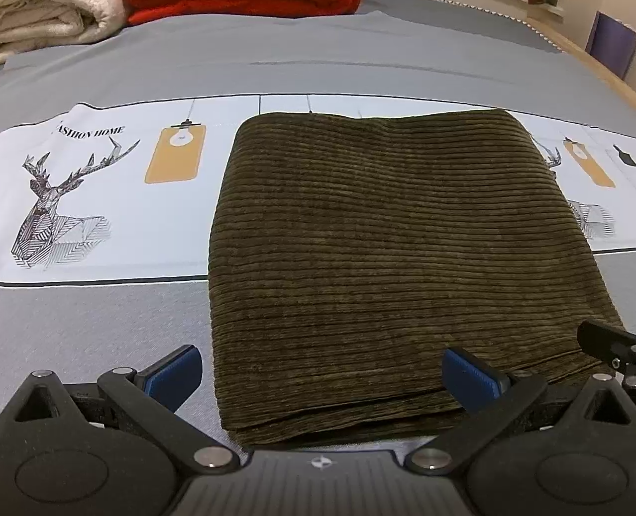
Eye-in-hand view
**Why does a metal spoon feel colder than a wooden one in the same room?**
Metal conducts heat away from your hand faster than wood does.

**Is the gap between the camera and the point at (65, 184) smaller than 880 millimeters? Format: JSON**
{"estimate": true}

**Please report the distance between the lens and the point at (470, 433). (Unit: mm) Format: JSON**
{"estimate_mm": 66}

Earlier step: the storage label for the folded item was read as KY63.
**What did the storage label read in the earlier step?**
KY63

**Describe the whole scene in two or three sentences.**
A dark olive-brown ribbed cloth lies folded on a grey surface that looks like a bed, across a white band printed with deer and tags. Behind it are a bright red fabric item and a cream-coloured bundle. Black gripper fingers with blue pads are visible along the bottom edge.

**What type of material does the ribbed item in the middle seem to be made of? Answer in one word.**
Fabric

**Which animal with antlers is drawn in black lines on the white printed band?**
A deer

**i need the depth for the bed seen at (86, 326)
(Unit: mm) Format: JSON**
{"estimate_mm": 257}

